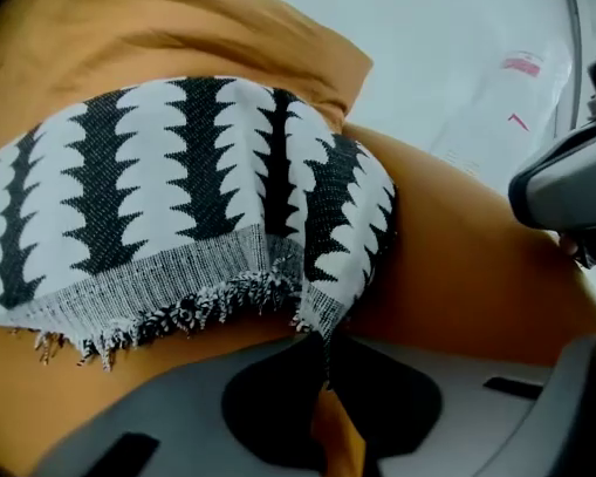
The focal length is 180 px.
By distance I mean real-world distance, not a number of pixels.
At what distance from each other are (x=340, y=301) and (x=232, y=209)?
0.095m

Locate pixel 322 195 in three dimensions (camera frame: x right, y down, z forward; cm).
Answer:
(1.6, -2.9, 11.5)

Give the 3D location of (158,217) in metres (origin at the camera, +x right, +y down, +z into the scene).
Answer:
(-0.098, -0.015, 0.110)

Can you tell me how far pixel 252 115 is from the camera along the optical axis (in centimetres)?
12.3

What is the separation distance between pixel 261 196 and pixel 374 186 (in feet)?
0.277

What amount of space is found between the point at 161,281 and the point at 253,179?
0.320 feet

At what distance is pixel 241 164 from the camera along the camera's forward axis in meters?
0.123

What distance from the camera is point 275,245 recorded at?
126 mm

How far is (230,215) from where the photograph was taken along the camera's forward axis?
0.120 m

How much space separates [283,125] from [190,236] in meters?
0.104

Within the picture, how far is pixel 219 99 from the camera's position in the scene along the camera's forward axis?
11.6 cm

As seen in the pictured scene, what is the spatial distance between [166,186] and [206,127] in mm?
53

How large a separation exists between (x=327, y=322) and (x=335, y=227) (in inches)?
2.40

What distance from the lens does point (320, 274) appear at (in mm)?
110

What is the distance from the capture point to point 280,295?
4.77 inches

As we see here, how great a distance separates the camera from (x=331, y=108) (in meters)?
0.187

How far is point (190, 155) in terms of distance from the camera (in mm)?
116

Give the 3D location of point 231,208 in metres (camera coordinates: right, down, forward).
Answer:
(-0.046, -0.021, 0.121)
